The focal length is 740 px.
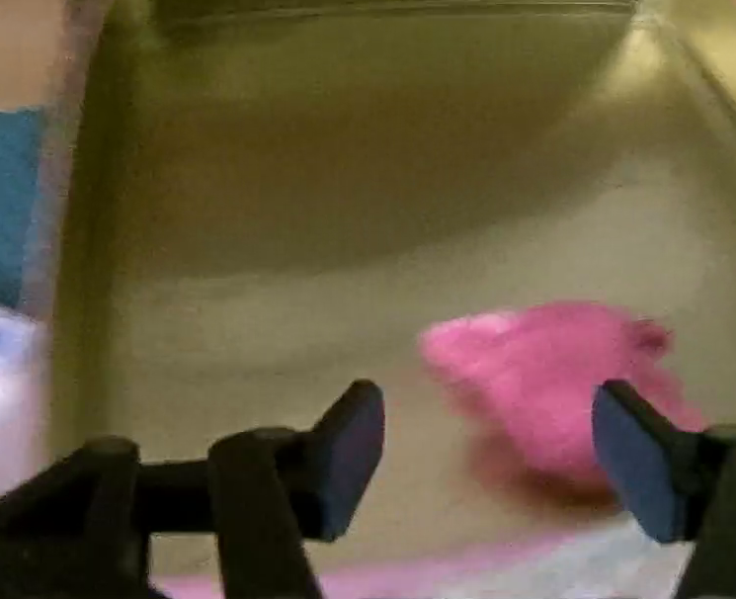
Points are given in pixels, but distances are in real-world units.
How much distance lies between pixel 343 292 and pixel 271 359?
0.04 meters

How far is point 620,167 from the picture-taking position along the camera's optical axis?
0.946 feet

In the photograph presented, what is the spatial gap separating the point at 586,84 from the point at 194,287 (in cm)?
19.5

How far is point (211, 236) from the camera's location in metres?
0.26

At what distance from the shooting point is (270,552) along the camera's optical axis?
76 mm

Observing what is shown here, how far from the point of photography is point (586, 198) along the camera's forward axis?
0.911 ft

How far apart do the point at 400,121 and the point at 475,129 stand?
0.03m

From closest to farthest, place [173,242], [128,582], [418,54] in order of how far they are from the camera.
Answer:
[128,582] < [173,242] < [418,54]

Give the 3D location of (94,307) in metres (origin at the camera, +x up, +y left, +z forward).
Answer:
(-0.004, 0.090, 0.233)

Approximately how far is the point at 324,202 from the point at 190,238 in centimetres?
5.1

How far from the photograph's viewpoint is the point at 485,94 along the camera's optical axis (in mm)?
306

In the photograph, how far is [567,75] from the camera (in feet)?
1.04

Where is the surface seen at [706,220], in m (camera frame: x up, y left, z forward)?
(0.030, -0.135, 0.275)

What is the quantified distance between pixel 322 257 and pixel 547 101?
12.8cm

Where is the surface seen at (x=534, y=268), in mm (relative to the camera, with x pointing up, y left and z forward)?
(11, -59, 257)

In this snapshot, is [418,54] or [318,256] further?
[418,54]

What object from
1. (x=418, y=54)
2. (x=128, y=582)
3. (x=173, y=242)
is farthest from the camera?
(x=418, y=54)

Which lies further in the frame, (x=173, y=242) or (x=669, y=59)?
(x=669, y=59)

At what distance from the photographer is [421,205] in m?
0.27

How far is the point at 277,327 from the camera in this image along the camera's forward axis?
0.777 feet

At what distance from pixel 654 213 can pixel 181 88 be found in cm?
19.9

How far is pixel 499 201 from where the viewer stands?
0.27 meters

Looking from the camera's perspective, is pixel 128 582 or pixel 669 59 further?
pixel 669 59
